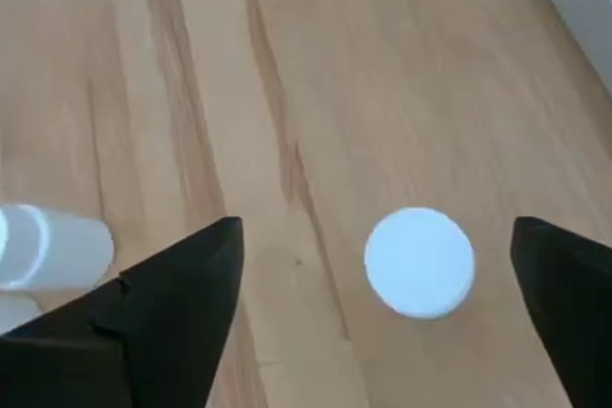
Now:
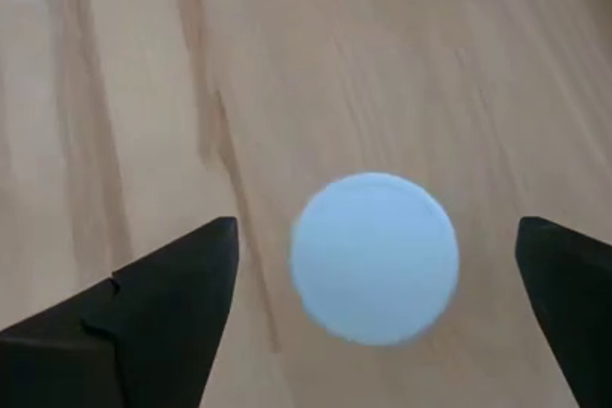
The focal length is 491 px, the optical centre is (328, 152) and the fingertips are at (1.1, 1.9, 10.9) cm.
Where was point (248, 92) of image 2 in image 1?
[319, 149]
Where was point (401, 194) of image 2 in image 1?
[436, 222]
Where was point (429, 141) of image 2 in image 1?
[456, 183]
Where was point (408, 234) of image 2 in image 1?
[440, 248]
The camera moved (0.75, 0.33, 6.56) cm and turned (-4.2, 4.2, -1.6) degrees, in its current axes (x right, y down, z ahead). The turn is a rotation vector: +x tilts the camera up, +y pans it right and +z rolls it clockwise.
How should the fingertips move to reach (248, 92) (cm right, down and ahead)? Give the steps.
Match in image 1: (319, 149)
Lens distortion: small
Corrected for the turn = (319, 149) rotated by (4.2, -4.2, 1.6) degrees = (283, 112)
Disparity in x = 283 - 248 = 35 px
Pixels from centre = 283 - 328 = -45 px
Depth = (focal length * move right - pixels from centre * move ahead) / disparity = (491 * 0.75 - (-45) * 6.56) / 35 = (368.25 - (-295.2)) / 35 = 663.45 / 35 = 19.0 cm
Right of the camera = (x - centre x) * depth / focal length = (248 - 328) * 19.0 / 491 = -3.1 cm
Down from the camera = (y - centre y) * depth / focal length = (92 - 152) * 19.0 / 491 = -2.3 cm
From the fingertips = (right, down, depth) - fingertips = (-3.1, -2.3, 19.0) - (1.1, 1.9, 10.9) = (-4.2, -4.2, 8.1) cm
Between the fingers? no
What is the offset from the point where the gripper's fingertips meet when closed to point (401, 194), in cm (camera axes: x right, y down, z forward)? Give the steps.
Match in image 1: (436, 222)
Lens distortion: small
Corrected for the turn = (436, 222) rotated by (4.2, -4.2, 1.6) degrees = (397, 187)
Disparity in y = 187 - 194 = -7 px, too small to triangulate
Depth: about 10.0 cm
Right of the camera = (x - centre x) * depth / focal length = (401 - 328) * 10.0 / 491 = 1.5 cm
Down from the camera = (y - centre y) * depth / focal length = (194 - 152) * 10.0 / 491 = 0.9 cm
From the fingertips = (right, down, depth) - fingertips = (1.5, 0.9, 10.0) - (1.1, 1.9, 10.9) = (0.4, -1.0, -0.9) cm
Between the fingers? maybe
